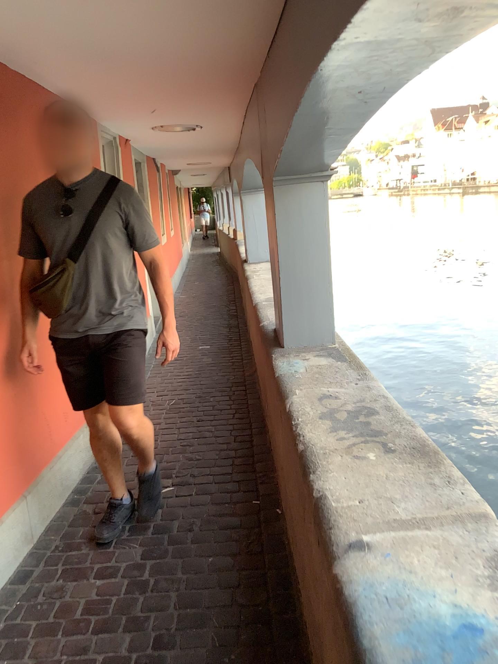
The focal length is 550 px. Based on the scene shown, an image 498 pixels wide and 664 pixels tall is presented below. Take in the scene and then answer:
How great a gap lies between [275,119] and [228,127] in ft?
6.99

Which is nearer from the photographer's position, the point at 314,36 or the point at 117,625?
the point at 314,36

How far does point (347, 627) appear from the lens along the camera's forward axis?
3.43 ft

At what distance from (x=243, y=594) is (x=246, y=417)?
1.58 metres

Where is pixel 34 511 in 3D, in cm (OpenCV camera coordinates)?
(-92, 77, 237)

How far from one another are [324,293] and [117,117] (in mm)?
1938

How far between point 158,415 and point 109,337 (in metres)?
1.58

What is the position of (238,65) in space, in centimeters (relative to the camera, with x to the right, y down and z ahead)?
(-5, -112, 235)

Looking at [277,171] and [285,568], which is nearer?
[285,568]

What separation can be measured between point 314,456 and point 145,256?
1.09 m

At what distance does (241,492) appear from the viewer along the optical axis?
104 inches

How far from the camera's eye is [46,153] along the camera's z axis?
2.36m

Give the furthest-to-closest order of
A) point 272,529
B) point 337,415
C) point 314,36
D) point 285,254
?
point 285,254
point 272,529
point 337,415
point 314,36

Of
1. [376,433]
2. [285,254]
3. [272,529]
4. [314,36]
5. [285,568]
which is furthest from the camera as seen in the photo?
[285,254]

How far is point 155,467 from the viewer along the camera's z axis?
2943mm

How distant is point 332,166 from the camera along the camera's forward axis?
250 centimetres

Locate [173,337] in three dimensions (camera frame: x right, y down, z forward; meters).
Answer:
(-0.31, 0.03, 2.26)

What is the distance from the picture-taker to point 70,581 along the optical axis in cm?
211

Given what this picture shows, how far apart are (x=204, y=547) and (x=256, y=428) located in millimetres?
1137

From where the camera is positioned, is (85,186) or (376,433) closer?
(376,433)

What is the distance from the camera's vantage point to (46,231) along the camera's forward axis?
213 cm

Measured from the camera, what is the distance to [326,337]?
2.85 metres

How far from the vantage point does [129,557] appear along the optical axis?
2223mm
